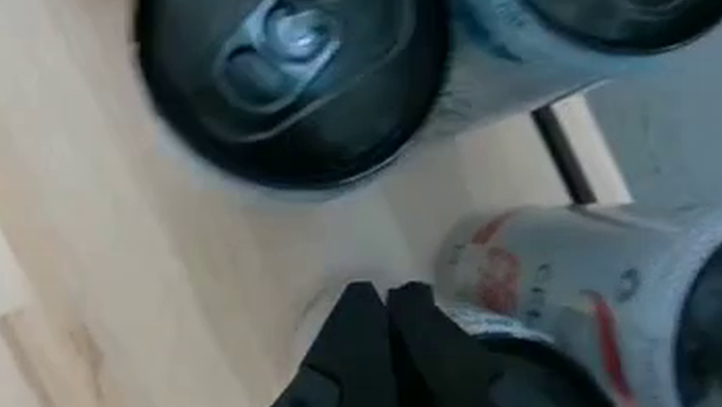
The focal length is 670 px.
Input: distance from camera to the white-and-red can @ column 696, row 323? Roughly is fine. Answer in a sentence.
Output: From the viewpoint of this photo, the white-and-red can @ column 696, row 323 is 12 centimeters away.
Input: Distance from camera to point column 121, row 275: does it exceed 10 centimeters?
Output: Yes.
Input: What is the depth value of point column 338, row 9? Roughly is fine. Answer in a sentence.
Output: Seen from the camera, point column 338, row 9 lies at a depth of 11 centimeters.
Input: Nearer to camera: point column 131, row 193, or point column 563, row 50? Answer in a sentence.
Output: Of point column 131, row 193 and point column 563, row 50, nearest the camera position is point column 563, row 50.
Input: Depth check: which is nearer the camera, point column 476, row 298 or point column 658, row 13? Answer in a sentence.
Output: Point column 476, row 298 and point column 658, row 13 differ in depth, and the closer of them is point column 658, row 13.
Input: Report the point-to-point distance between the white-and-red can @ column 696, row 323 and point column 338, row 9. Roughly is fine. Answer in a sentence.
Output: The distance of the white-and-red can @ column 696, row 323 from point column 338, row 9 is about 8 centimeters.
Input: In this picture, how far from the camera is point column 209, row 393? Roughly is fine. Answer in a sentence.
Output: The range from the camera to point column 209, row 393 is 25 centimeters.
